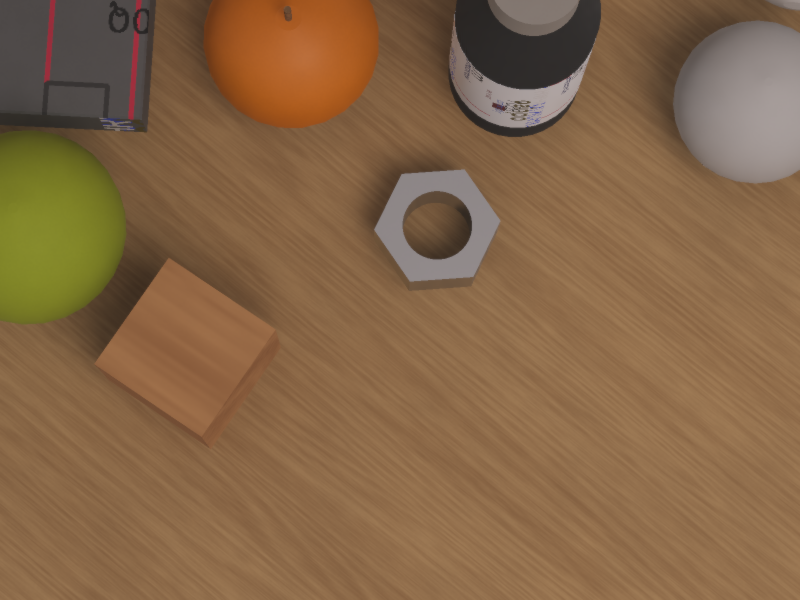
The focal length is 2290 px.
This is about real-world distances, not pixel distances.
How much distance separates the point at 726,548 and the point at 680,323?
0.081 meters

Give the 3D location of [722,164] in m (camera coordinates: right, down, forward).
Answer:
(0.111, -0.047, 0.791)

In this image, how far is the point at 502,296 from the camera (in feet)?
2.687

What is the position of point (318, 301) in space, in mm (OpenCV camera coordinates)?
(-29, 1, 818)

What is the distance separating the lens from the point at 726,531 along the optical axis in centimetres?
80.7

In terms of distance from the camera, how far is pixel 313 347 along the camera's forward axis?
815mm

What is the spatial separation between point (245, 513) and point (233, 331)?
73 mm

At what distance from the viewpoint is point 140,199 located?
823mm

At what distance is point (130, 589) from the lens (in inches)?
31.54

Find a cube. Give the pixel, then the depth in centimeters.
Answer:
[189,353], 77.0 centimeters

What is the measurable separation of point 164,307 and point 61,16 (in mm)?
118

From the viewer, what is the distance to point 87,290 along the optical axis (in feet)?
2.544

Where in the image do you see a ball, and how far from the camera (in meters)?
(54, 227), 0.757 meters

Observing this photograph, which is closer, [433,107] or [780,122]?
[780,122]

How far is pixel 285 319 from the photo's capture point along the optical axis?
0.817m

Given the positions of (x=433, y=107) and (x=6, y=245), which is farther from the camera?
(x=433, y=107)

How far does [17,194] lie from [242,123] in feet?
0.343

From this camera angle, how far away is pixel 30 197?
756mm
